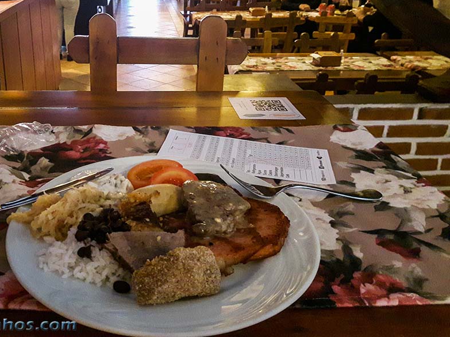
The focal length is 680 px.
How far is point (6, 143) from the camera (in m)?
0.731
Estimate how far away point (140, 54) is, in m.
1.006
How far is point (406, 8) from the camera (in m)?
0.947
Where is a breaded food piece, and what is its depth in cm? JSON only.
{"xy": [177, 276], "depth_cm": 48.2}
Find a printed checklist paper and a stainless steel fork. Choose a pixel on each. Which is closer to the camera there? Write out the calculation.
Printed checklist paper: pixel (252, 157), depth ≈ 70.4 cm
Stainless steel fork: pixel (280, 189), depth ≈ 60.7 cm
Compare the depths: 60.7 < 70.4
Closer to the camera: stainless steel fork
